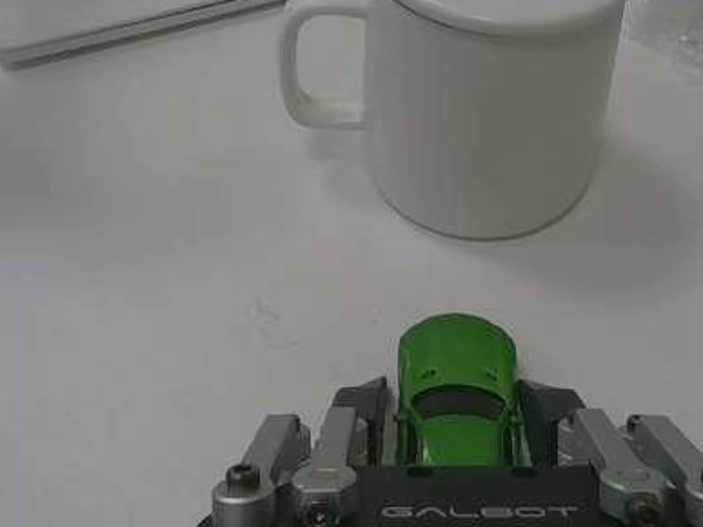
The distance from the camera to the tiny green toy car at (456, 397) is 20.2 cm.
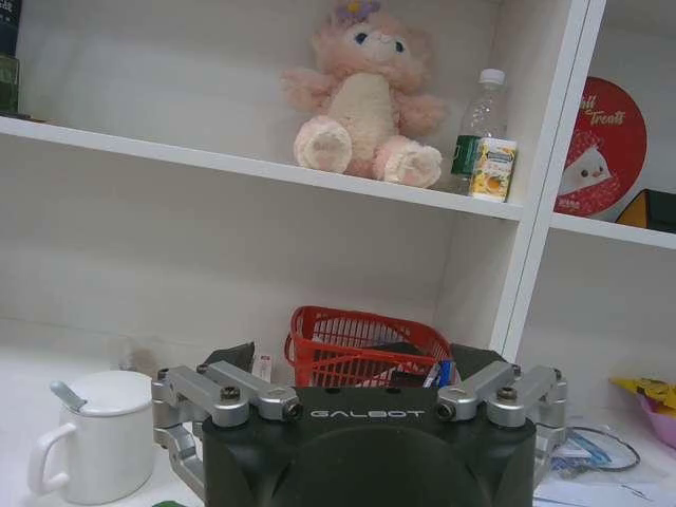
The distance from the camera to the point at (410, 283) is 75.0 cm.
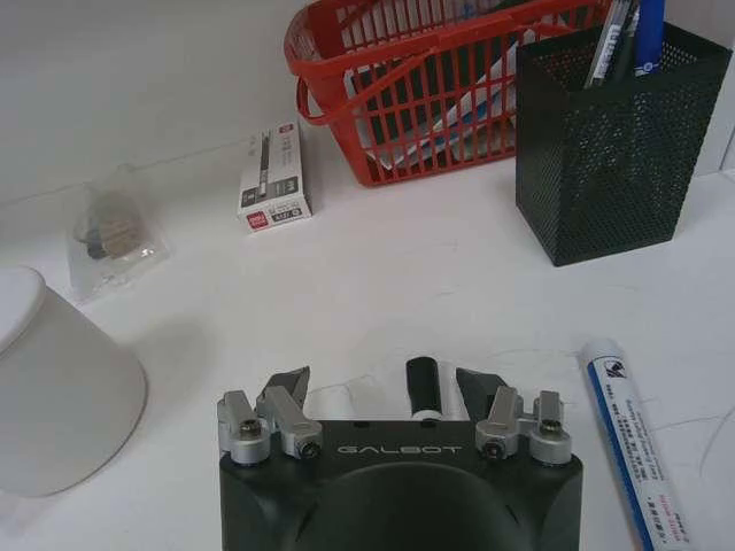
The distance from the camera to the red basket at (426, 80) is 30.4 cm.
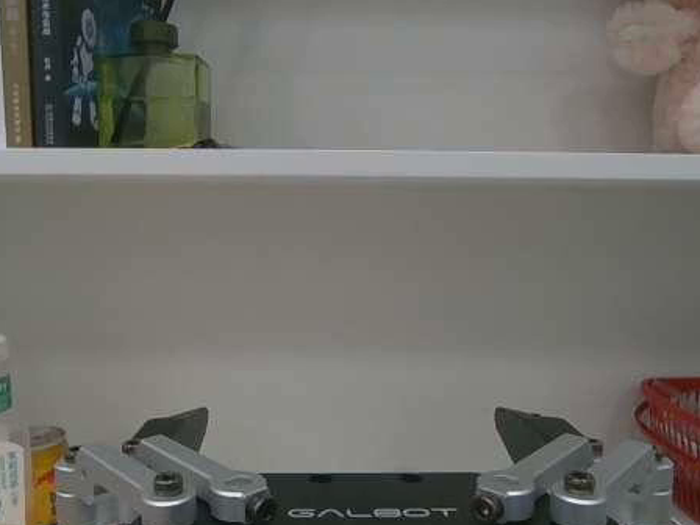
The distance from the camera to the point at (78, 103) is 48.9 cm.
